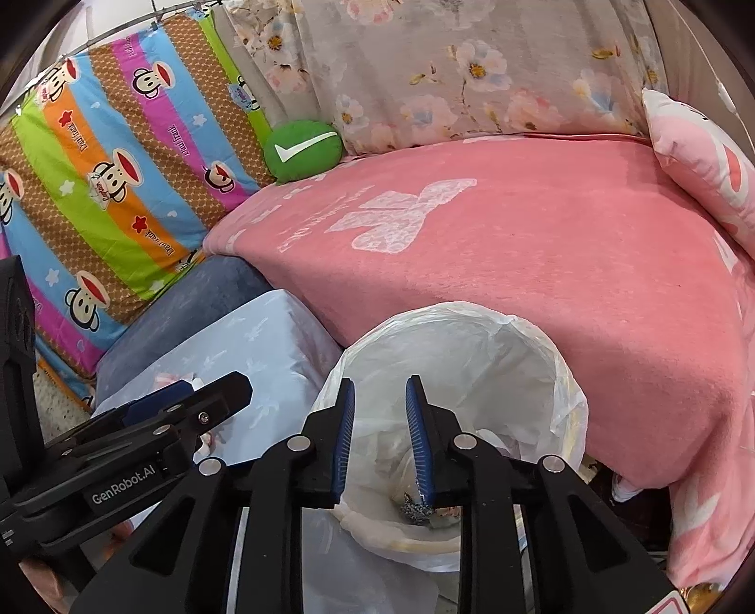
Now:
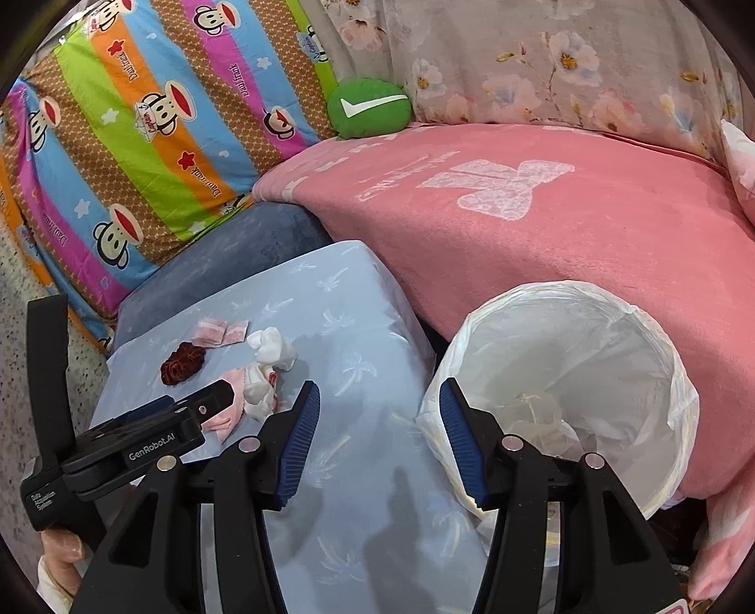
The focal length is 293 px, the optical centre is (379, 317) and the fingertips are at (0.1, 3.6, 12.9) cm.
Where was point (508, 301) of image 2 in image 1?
[383, 332]
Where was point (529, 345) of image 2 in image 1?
[423, 367]
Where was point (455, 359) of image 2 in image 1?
[329, 392]
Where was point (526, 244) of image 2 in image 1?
[404, 275]
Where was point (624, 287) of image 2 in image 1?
[497, 299]
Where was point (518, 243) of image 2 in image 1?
[397, 275]
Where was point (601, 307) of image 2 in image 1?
[479, 322]
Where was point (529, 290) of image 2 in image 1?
[402, 319]
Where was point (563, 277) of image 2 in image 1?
[438, 300]
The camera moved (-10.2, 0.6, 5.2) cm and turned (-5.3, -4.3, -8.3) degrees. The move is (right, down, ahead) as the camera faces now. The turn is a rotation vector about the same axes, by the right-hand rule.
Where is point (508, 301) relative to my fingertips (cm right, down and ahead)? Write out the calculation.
Match in image 1: (383, 332)
Lens distortion: too large to triangulate
Depth by eye ≈ 27.3 cm
Right of the camera ≈ 12.9 cm
Down from the camera ≈ -1.6 cm
From the fingertips = (right, down, depth) − fingertips = (12.9, -1.6, 27.3) − (0.1, 3.6, 12.9) = (12.8, -5.2, 14.4) cm
Between the fingers? no
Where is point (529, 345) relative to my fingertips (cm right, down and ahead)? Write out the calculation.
Match in image 1: (423, 367)
Lens distortion: too large to triangulate
Depth by eye ≈ 31.2 cm
Right of the camera ≈ 17.6 cm
Down from the camera ≈ 3.3 cm
From the fingertips = (right, down, depth) − fingertips = (17.6, 3.3, 31.2) − (0.1, 3.6, 12.9) = (17.5, -0.3, 18.3) cm
Between the fingers? no
